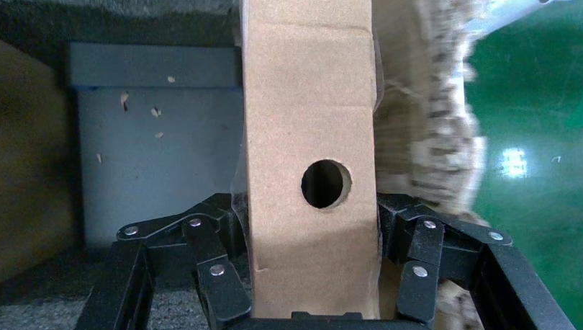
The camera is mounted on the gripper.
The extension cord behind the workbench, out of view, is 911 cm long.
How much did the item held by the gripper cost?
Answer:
I can't tell its price from the photo.
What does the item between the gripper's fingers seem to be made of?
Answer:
Brown cardboard
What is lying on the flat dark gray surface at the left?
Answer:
A few small pale flakes or crumbs are on the flat dark gray surface.
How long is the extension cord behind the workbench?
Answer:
The extension cord is 911 cm long.
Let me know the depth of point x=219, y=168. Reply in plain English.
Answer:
The distance between the lens and point x=219, y=168 is 0.336 m.
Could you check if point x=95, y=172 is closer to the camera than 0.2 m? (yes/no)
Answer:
No.
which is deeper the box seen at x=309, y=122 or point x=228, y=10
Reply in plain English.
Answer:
Comparing how far the box seen at x=309, y=122 and point x=228, y=10 are from the camera, the farther is point x=228, y=10.
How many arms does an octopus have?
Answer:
An octopus has eight arms.
